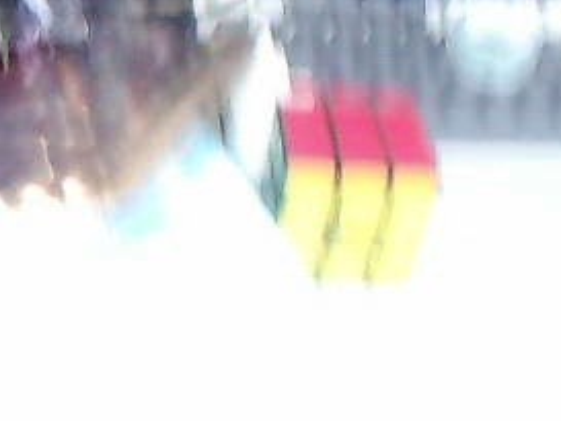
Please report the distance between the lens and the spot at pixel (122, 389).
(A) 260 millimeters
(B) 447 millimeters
A
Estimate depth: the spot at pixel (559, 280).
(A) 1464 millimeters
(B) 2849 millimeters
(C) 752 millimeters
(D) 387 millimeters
D
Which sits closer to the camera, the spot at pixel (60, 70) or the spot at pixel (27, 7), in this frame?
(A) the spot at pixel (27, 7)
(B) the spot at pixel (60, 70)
B
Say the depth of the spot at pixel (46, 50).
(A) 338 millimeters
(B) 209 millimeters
A
